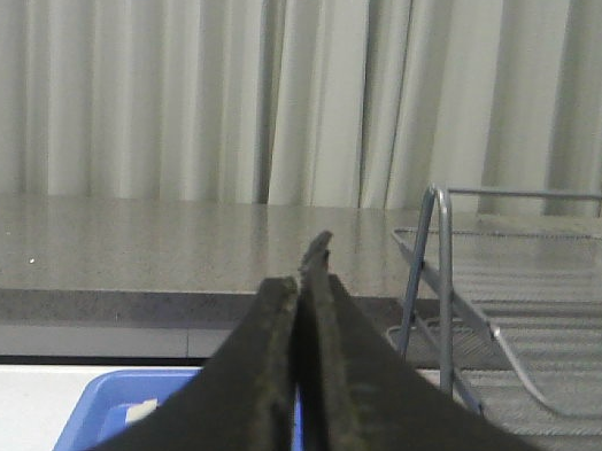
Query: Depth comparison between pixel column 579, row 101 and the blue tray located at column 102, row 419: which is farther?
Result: Pixel column 579, row 101
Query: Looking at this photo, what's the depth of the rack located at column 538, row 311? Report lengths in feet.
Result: 1.9ft
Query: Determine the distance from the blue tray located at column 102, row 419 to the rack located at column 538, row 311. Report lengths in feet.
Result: 1.5ft
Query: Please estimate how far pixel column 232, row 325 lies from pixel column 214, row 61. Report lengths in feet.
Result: 2.3ft
